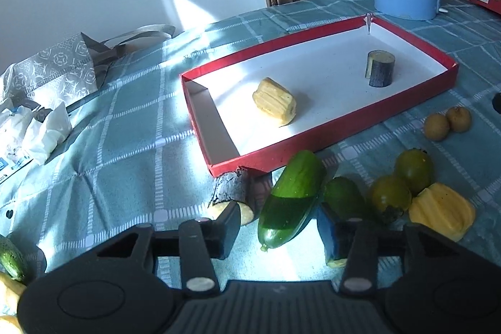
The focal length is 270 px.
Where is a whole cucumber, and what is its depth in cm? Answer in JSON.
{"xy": [293, 200], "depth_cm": 18.4}
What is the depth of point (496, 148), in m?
0.217
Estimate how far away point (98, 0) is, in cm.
53.1
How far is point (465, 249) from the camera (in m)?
0.066
